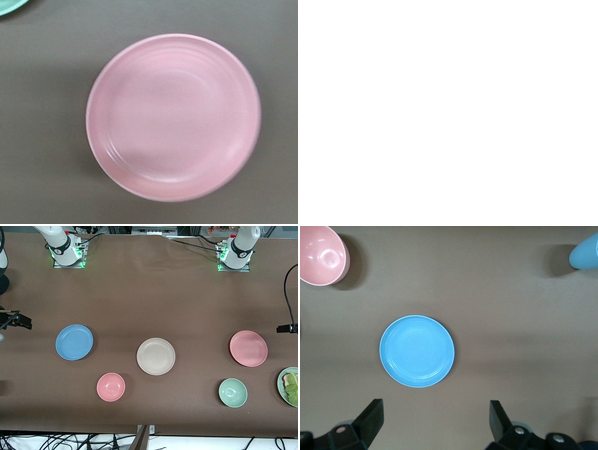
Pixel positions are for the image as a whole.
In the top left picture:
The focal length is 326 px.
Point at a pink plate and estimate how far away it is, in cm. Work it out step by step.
Pixel: (174, 116)
Edge pixels: (85, 117), (260, 117)
Apparent size = 260 - 85 = 175 px
True size: about 19.9 cm
Depth = focal length * true size / apparent size = 326 * 19.9 / 175 = 37.1 cm
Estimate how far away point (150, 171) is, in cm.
41.1
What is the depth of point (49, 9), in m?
0.342
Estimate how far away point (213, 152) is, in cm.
40.4
